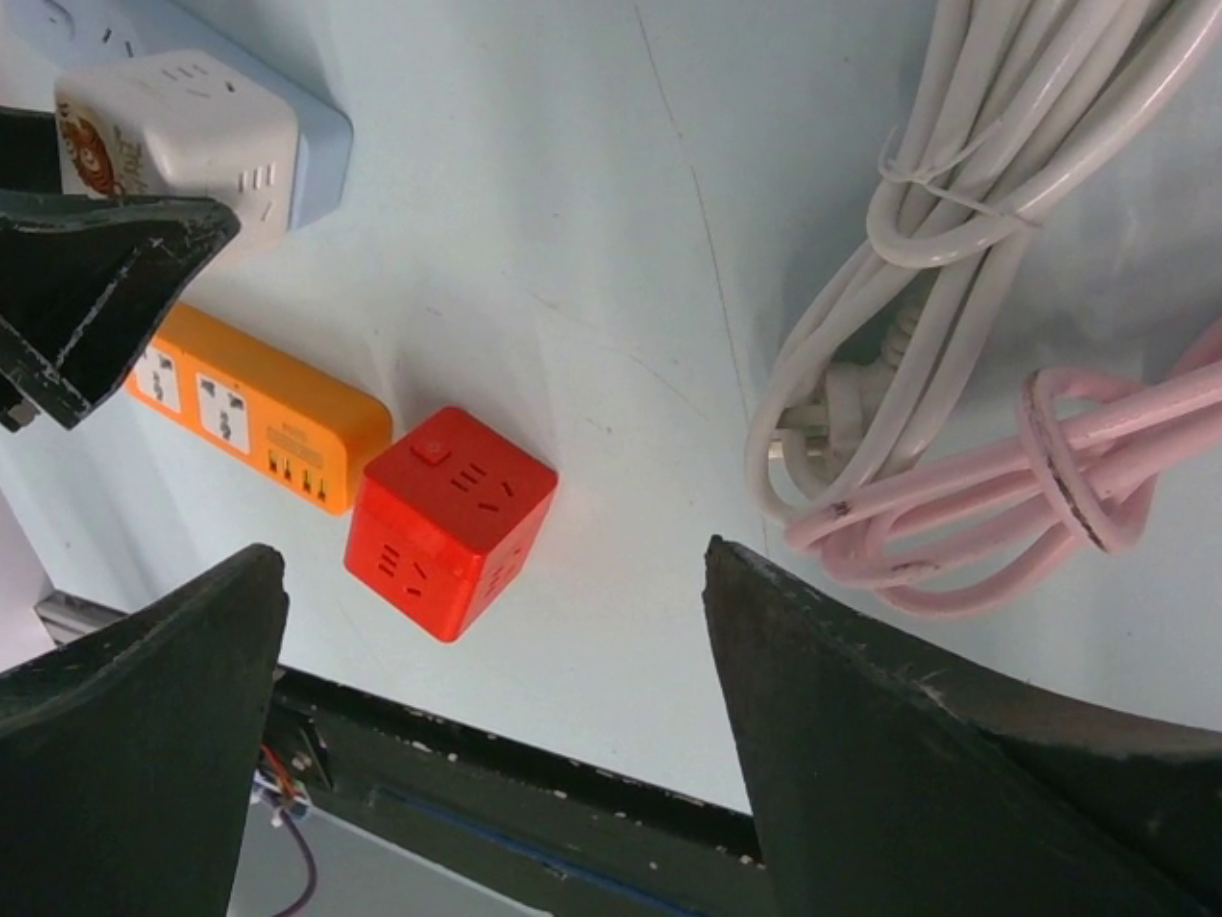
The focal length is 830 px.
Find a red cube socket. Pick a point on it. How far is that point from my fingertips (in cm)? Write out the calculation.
Where the fingertips would meet: at (493, 554), depth ≈ 14.9 cm
Red cube socket: at (452, 502), depth ≈ 31.3 cm
Ahead = object depth - fingertip depth = 31.3 - 14.9 = 16.4 cm
Right of the fingertips ≈ -1.6 cm
Down from the fingertips ≈ -0.1 cm
Total distance = √(ahead² + right² + down²) = √(16.4² + (-1.6)² + (-0.1)²) = 16.5 cm
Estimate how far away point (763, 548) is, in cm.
29.8
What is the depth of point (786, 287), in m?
0.247
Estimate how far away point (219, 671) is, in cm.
11.2
